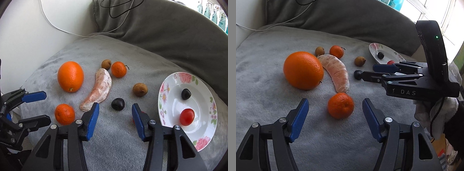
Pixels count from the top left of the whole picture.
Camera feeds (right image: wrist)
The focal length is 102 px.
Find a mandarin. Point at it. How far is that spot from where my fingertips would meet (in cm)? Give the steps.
Where the fingertips would meet: at (335, 100), depth ~ 13.1 cm
Mandarin: at (340, 106), depth ~ 13.7 cm
Forward = object depth - fingertip depth = 13.7 - 13.1 = 0.6 cm
Right of the fingertips ~ 0.7 cm
Down from the fingertips ~ 1.1 cm
Total distance = sqrt(forward**2 + right**2 + down**2) = sqrt(0.6**2 + 0.7**2 + 1.1**2) = 1.4 cm
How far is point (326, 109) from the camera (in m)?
0.157
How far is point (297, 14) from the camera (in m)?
0.332
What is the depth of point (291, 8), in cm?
30.7
